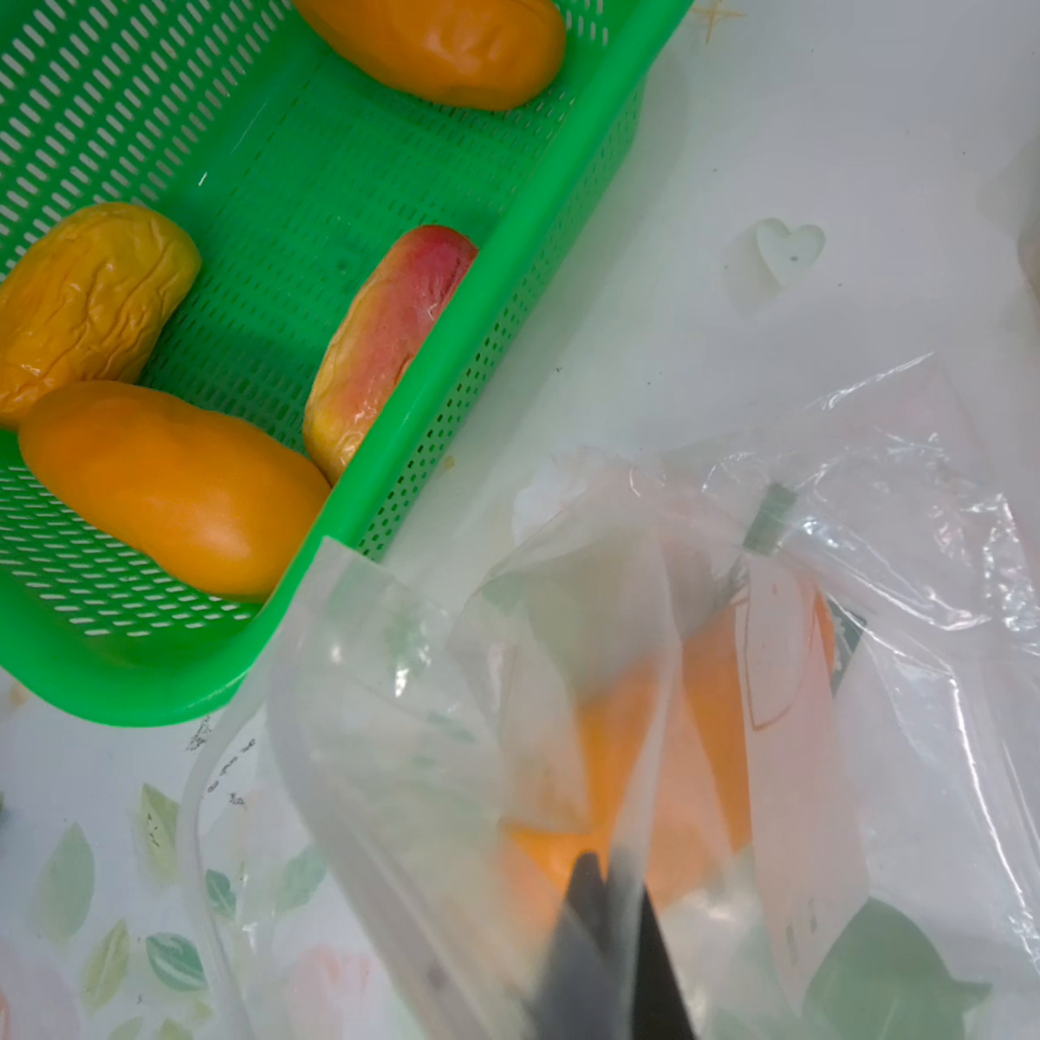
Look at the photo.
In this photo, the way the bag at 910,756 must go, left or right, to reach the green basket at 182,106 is left.
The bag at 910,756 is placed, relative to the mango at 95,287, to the right in this shot.
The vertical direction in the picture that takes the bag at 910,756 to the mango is up.
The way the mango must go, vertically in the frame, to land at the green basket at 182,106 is up.
